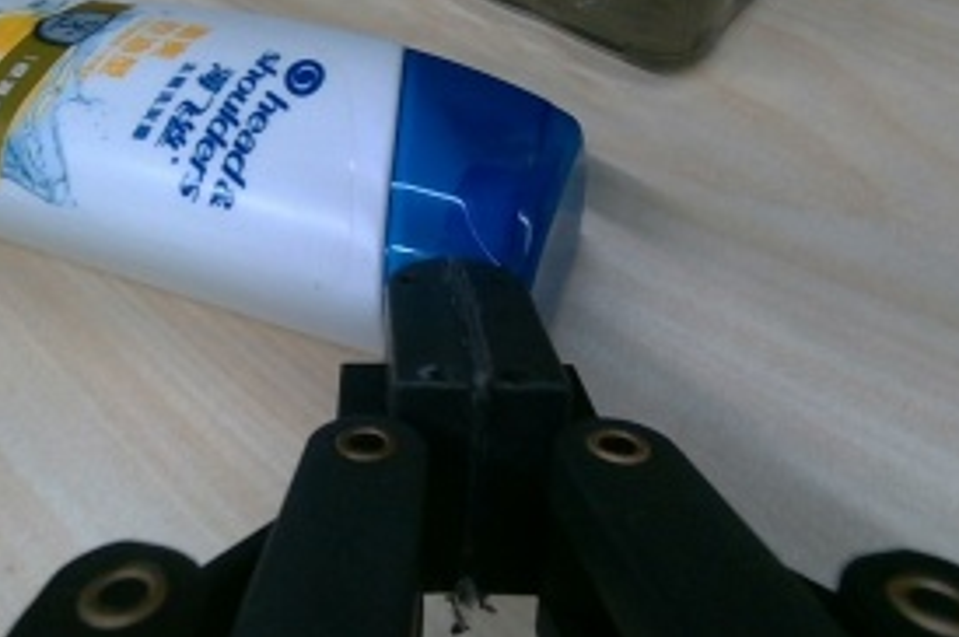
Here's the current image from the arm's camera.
Prompt: Suppose a robot must pull the bottle near 246,159, not push it, so it ends up further off-centre in the image. Which side of the bottle near 246,159 should the gripper hold, right or left?
Response: Left

Prompt: With the camera held level facing south, which way from centre lies the bottle near 246,159, west or east?
Response: East

